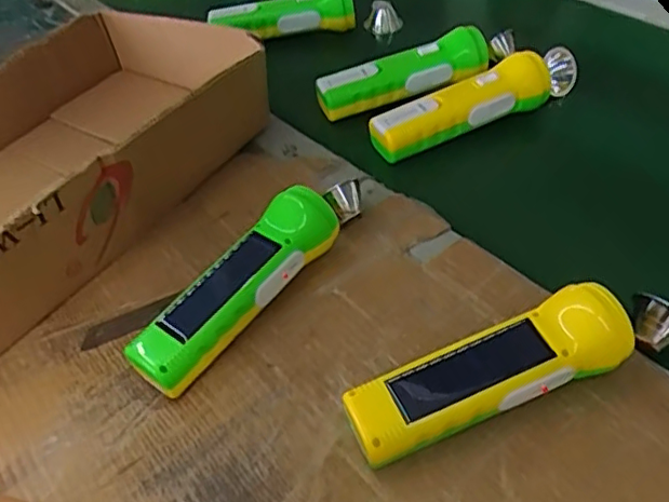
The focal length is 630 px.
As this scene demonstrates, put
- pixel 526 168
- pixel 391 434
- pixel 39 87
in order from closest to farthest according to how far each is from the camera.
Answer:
pixel 391 434 → pixel 39 87 → pixel 526 168

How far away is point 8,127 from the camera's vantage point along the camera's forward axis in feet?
1.988

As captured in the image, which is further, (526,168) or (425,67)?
(526,168)

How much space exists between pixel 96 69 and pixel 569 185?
0.640 m

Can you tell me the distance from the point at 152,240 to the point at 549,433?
31.8 cm

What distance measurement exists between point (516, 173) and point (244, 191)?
49.9cm

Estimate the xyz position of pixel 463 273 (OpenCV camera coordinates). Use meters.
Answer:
(0.091, 0.016, 0.445)

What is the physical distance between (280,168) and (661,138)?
1.969 ft

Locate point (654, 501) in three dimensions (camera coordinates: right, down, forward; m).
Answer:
(0.166, 0.130, 0.328)

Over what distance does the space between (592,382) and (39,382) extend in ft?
1.139

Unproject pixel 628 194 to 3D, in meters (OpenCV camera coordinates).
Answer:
(0.425, -0.081, 0.907)

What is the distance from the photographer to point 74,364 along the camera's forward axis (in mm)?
414

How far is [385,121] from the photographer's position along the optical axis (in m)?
0.535

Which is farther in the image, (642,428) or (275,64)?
(275,64)

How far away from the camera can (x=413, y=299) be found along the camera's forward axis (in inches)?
17.11

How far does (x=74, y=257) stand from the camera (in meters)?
0.443

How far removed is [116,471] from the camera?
14.31 inches

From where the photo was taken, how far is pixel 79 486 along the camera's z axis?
0.357 meters

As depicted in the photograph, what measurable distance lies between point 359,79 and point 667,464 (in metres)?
0.404

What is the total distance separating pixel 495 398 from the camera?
13.51 inches

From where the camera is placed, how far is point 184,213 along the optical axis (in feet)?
1.675

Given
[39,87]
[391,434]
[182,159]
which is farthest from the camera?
[39,87]

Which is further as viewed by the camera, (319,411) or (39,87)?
(39,87)
